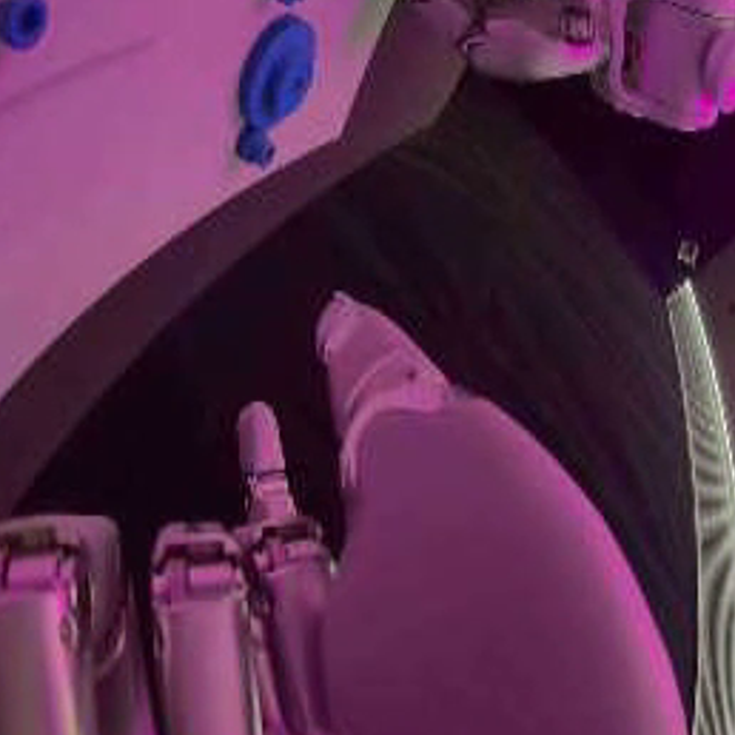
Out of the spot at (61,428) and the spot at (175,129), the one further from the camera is the spot at (61,428).
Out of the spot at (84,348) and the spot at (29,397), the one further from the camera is the spot at (84,348).
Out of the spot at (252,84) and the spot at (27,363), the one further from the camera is the spot at (252,84).
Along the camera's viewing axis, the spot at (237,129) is 225 mm out.
